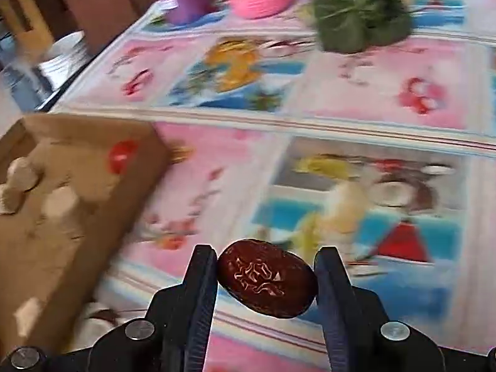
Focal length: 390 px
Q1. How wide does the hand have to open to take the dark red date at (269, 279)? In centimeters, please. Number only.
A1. 2.1

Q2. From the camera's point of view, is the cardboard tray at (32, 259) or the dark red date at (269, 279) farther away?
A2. cardboard tray

